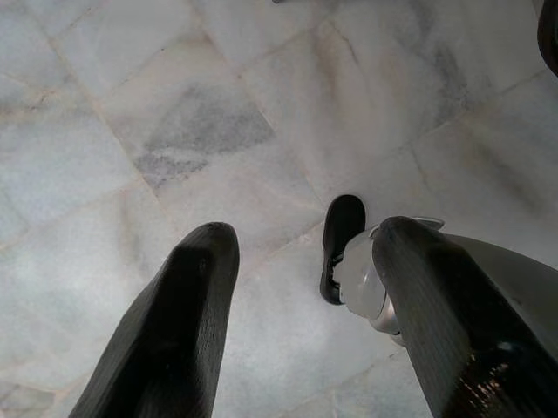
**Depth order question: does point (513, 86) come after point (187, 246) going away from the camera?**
Yes.

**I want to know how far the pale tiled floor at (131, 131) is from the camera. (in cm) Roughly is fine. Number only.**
66

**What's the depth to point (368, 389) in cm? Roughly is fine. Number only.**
65

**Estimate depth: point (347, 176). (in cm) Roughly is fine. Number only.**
65

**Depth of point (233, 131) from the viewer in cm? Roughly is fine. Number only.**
65

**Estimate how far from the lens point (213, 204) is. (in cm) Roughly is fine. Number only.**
65

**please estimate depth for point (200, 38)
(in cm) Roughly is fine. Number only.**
66

